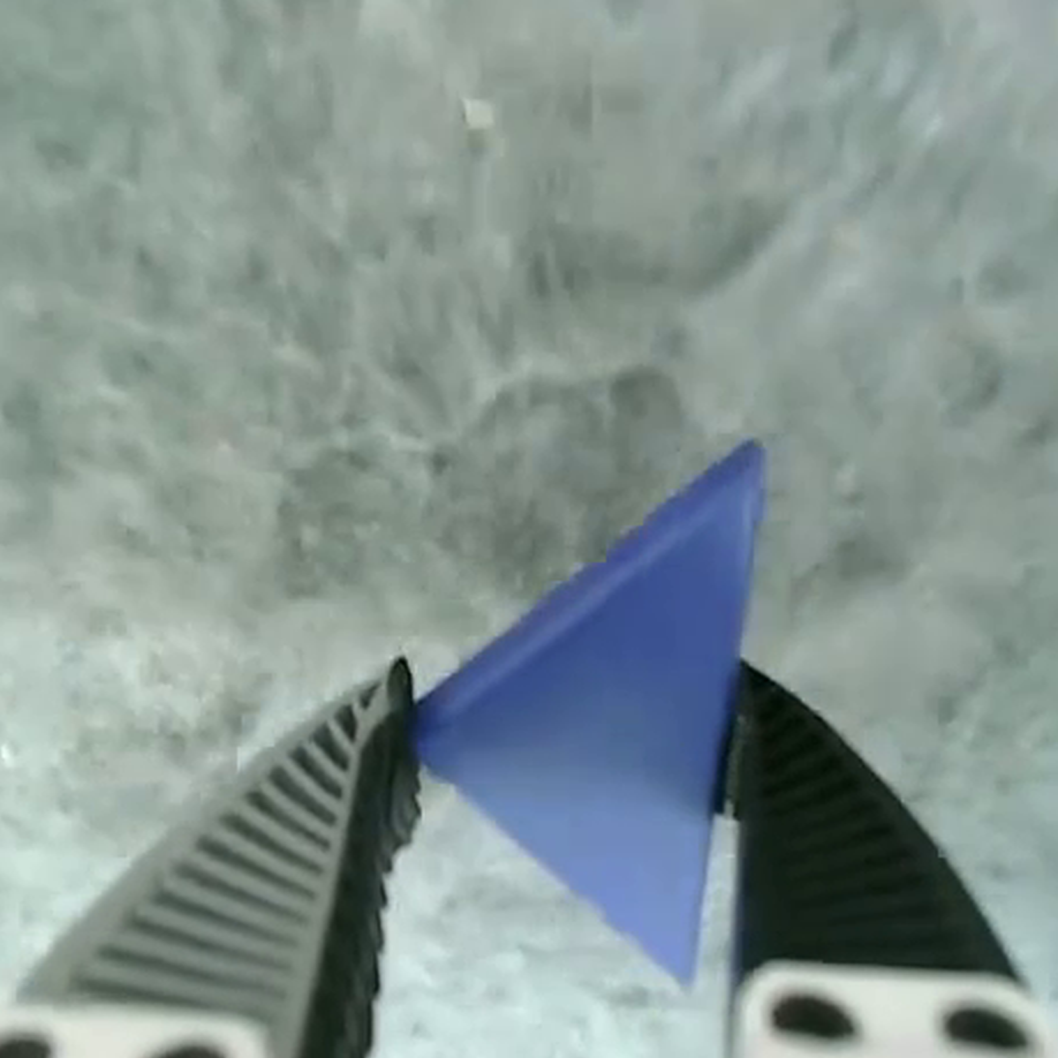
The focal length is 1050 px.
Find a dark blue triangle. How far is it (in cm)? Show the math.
Location: (605, 711)
Endpoints: (458, 672), (731, 714)
Size in pixels = √((731 − 458)² + (714 − 672)²) = 276 px
Real size ≈ 3.1 cm
Distance from the camera = focal length × real size ÷ size in pixels = 1050 × 3.1 ÷ 276 = 11.8 cm
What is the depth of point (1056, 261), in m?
0.122
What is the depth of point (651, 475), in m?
0.133
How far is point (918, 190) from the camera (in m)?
0.118
